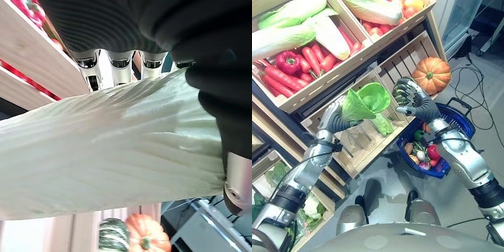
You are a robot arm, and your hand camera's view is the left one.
Comparing how far point (156, 77) and point (36, 50) are from the camera, the farther is point (36, 50).
Measured in 3D, the distance from point (36, 50) to point (164, 135) is 26 cm.
The camera is separated from point (17, 168) by 10 cm.
The photo places point (154, 152) at a depth of 8 cm.
Point (154, 152) and point (17, 168) sit about 8 cm from each other.
